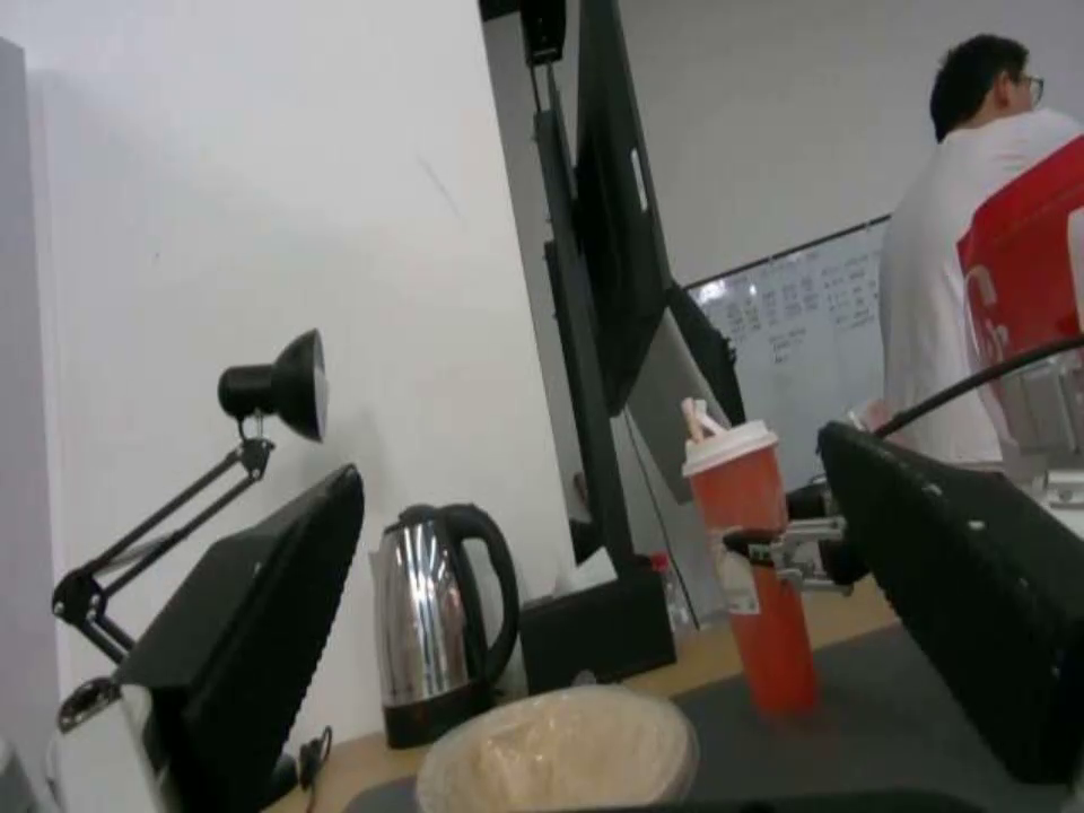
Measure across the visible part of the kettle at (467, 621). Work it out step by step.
Actual size ≈ 19.9 cm
Opposite edges: (376, 629), (518, 618)
Size in pixels = √((518 - 376)² + (629 - 618)²) = 142 px
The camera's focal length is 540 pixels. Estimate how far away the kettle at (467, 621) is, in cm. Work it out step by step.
Depth = focal length · actual size / size in pixels = 540 · 19.9 / 142 = 75.7 cm
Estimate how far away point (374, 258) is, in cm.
94.0
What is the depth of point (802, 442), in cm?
289.6
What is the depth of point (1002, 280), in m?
0.468
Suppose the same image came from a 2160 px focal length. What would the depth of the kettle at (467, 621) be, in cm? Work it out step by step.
Depth = focal length · actual size / size in pixels = 2160 · 19.9 / 142 = 302.7 cm
